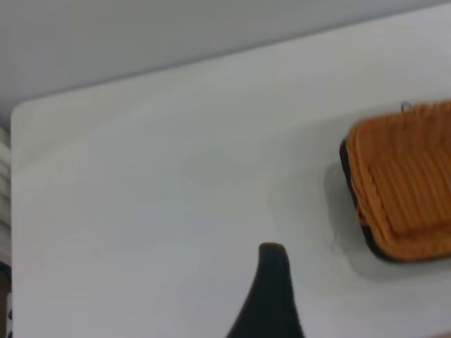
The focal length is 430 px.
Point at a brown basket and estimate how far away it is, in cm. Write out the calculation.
Pixel: (398, 151)
Edge pixels: (398, 113), (398, 260)
Size in pixels = 260 − 113 = 147 px
Real size ≈ 20.5 cm
Depth = focal length × real size / size in pixels = 430 × 20.5 / 147 = 60.0 cm
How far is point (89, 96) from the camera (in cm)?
83.0
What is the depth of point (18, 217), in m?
0.70
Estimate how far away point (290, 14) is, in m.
0.76
